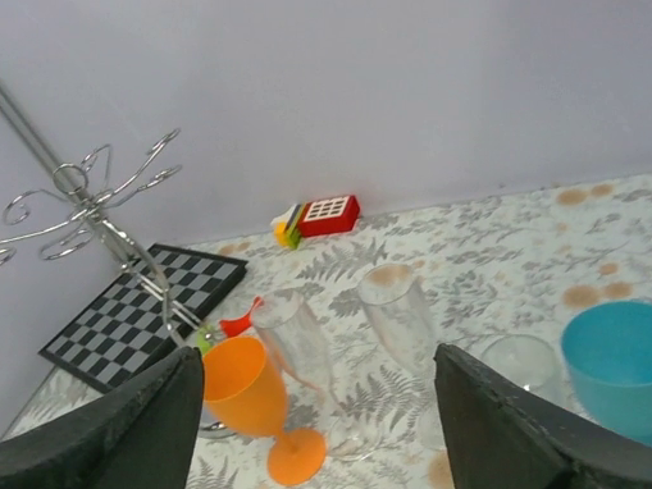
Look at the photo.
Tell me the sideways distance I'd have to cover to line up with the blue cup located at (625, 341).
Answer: Right: 23.4 cm
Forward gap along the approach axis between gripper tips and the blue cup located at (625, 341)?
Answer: ~15.9 cm
